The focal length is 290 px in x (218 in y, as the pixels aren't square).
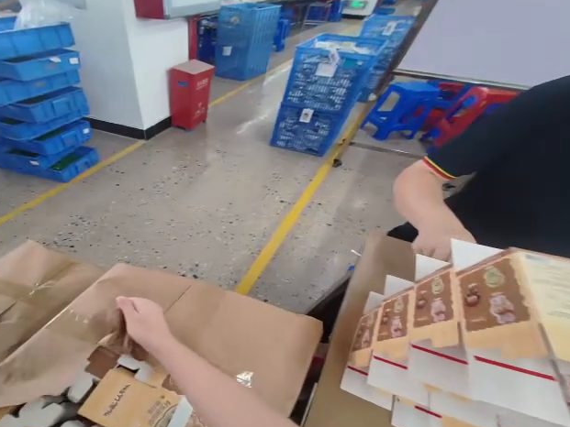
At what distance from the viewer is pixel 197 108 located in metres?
2.346

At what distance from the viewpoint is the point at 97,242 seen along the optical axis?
4.209 feet

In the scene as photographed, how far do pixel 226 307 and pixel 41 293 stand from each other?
1.425ft

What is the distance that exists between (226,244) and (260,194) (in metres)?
0.616

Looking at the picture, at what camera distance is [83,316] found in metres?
0.336

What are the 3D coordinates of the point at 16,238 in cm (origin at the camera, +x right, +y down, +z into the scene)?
(-143.7, 15.1, 121.2)

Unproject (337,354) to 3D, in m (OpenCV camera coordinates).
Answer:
(0.086, 0.302, 0.462)

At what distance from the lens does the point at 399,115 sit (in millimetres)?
2968

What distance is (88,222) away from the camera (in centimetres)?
136.3

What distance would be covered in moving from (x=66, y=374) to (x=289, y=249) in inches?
53.09

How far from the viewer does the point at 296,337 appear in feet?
1.429

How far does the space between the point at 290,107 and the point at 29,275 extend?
2173mm

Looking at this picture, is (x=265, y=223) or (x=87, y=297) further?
(x=265, y=223)

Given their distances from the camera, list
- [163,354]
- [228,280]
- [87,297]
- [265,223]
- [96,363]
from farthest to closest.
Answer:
[265,223], [228,280], [87,297], [96,363], [163,354]

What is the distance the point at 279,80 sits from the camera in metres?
4.418

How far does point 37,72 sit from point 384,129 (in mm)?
2687

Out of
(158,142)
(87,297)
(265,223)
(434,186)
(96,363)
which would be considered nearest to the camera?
(96,363)

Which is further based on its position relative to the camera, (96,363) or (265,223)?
(265,223)

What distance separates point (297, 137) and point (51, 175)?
1.808 meters

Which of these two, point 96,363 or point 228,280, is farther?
point 228,280

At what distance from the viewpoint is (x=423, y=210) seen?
0.701 m

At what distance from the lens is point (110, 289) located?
0.387m

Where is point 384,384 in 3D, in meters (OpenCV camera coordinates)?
(0.127, 0.289, 0.374)
